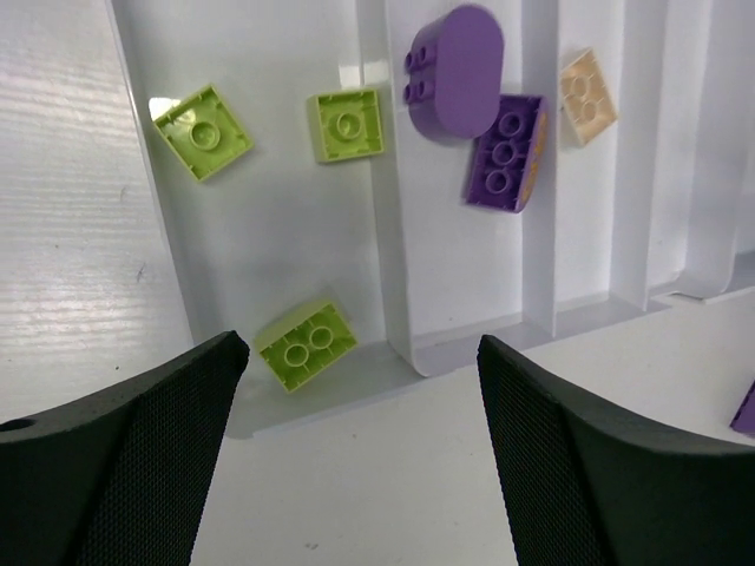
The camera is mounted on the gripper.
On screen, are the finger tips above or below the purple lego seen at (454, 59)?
below
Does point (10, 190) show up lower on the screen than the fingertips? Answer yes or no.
no
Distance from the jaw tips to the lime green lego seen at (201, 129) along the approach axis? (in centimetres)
10.3
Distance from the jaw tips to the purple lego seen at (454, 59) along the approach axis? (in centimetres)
14.9
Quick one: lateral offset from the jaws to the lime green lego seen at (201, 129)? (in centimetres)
7.4 to the left
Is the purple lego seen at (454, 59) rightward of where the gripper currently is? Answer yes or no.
yes
